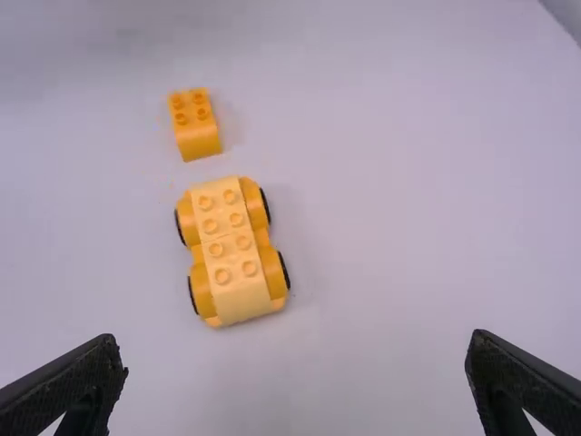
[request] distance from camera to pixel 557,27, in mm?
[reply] 349
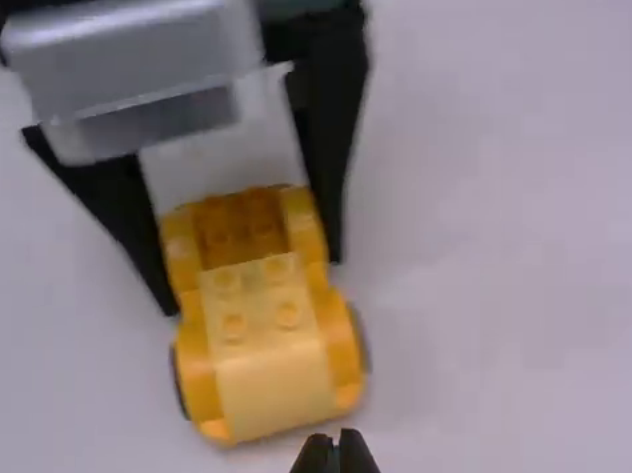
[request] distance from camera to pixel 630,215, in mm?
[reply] 221
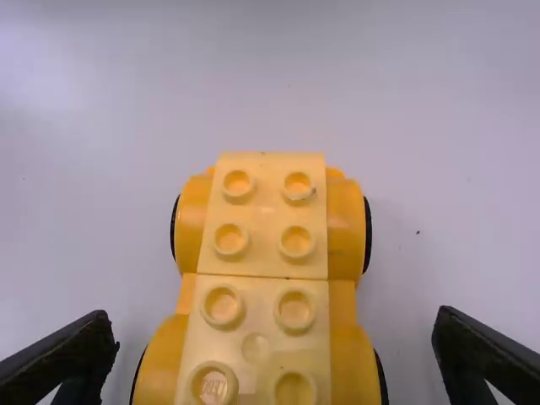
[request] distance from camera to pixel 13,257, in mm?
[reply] 125
